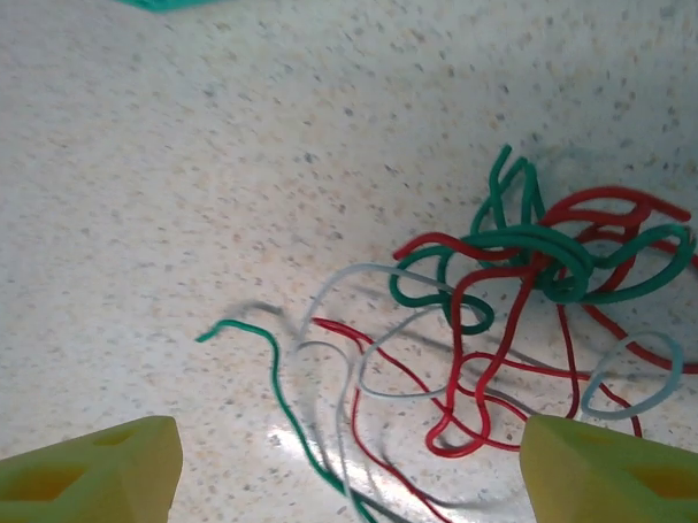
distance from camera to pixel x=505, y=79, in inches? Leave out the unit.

6.6

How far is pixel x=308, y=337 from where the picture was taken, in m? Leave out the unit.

0.195

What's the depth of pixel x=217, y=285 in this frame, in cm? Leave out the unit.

21.8

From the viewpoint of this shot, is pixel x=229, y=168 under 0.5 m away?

Yes.

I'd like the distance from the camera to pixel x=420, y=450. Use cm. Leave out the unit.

17.0

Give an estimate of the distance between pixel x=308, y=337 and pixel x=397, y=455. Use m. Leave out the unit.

0.060

